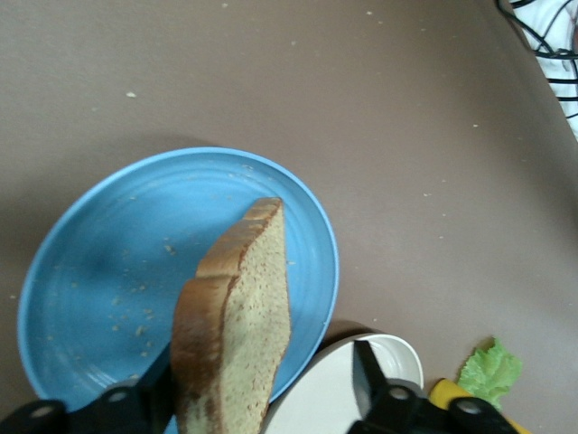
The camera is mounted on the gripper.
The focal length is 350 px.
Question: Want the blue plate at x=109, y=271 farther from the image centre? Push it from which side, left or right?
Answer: right

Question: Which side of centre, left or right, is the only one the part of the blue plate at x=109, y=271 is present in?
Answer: left

